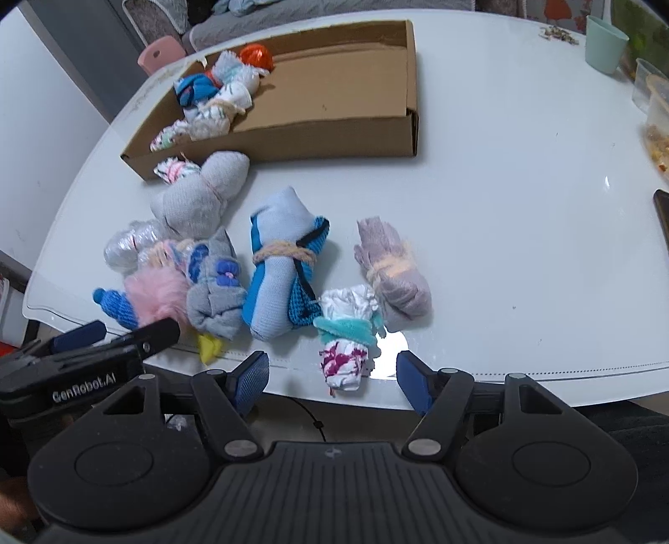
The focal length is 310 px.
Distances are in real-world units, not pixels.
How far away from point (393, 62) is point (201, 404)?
35.0cm

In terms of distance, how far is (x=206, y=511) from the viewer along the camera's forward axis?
39mm

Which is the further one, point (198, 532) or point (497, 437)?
point (497, 437)

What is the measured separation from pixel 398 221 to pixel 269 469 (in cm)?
17.7

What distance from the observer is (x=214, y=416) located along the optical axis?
0.067 m

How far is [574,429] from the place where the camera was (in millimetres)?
55

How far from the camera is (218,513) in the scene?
3.9 cm

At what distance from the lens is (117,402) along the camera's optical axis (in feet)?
0.211

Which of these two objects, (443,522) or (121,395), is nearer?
(443,522)

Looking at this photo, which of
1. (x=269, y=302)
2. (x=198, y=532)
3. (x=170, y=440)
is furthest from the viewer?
(x=269, y=302)

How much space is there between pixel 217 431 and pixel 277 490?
2.4 centimetres

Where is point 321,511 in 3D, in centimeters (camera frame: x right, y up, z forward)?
(-0.4, -3.6, 4.2)

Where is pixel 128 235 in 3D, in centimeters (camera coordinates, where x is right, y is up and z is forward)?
(-18.9, 5.4, 21.0)

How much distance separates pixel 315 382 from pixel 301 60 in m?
0.358

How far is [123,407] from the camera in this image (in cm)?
6.5

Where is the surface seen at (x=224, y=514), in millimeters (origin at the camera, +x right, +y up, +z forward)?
(-21, -37, 39)

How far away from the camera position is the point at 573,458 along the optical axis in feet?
0.151

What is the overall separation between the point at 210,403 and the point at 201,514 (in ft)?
0.121

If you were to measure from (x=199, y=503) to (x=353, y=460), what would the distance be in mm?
32

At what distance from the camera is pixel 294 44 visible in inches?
10.79

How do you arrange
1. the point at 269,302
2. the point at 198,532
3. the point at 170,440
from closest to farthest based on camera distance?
1. the point at 198,532
2. the point at 170,440
3. the point at 269,302

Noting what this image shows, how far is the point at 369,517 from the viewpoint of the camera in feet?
0.136
